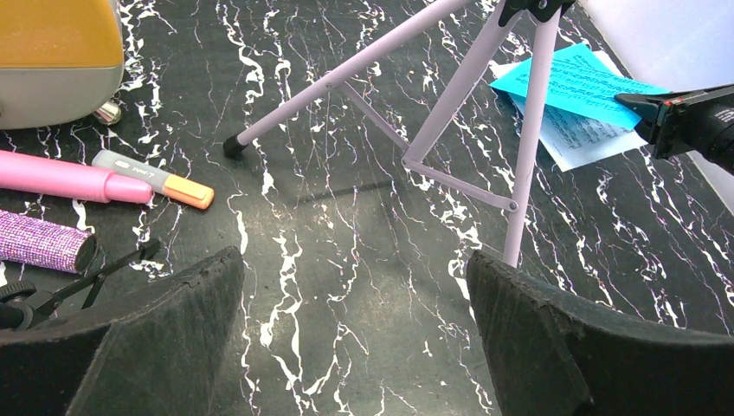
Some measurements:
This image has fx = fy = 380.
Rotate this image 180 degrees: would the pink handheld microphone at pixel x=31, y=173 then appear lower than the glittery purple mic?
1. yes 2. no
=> 1. yes
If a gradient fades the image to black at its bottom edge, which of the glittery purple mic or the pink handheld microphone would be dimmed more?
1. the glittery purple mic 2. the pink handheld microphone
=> 1. the glittery purple mic
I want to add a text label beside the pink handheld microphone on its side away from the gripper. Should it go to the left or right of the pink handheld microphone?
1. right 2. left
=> 2. left
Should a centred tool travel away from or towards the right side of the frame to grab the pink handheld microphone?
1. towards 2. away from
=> 2. away from
